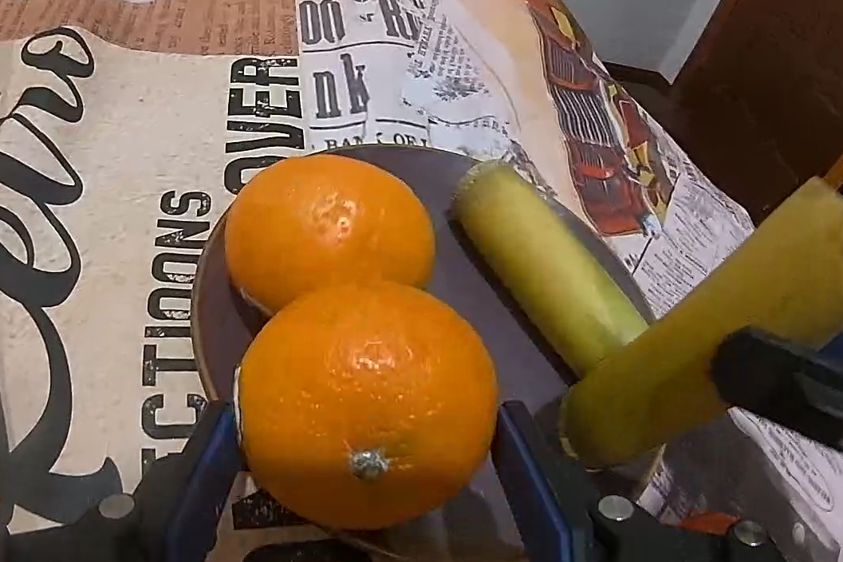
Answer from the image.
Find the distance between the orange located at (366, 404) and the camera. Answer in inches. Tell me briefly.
The orange located at (366, 404) sits 3.7 inches from the camera.

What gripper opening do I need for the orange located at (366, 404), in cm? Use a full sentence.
The real-world width of the orange located at (366, 404) is close to 5.8 centimeters.

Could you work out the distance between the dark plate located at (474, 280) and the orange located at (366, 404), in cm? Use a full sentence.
The orange located at (366, 404) lies at a distance from the dark plate located at (474, 280) of about 12.0 centimeters.

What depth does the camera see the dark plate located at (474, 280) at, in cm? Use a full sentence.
From where the picture was taken, the dark plate located at (474, 280) is about 20.3 centimeters away.

